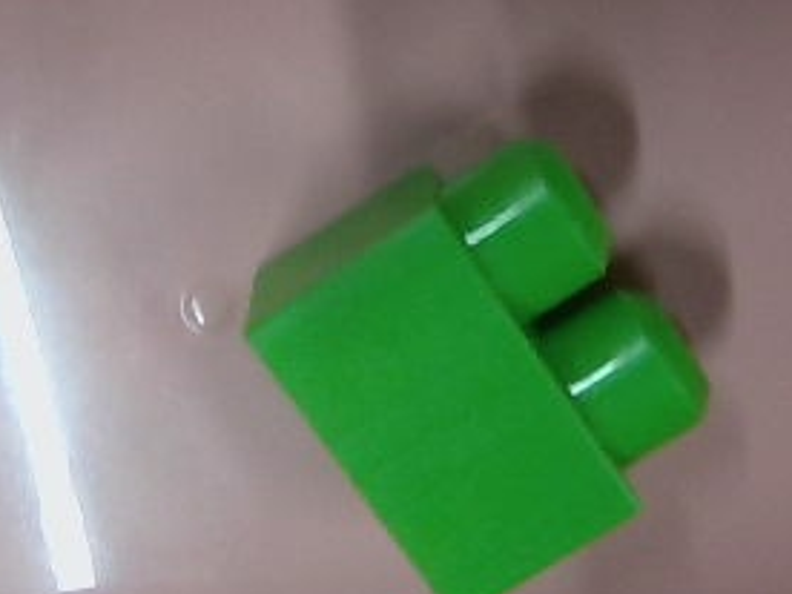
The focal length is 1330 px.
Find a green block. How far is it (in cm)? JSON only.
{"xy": [446, 334], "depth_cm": 21.8}
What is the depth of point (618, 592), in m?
0.265
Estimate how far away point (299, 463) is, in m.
0.260
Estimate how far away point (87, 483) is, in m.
0.264
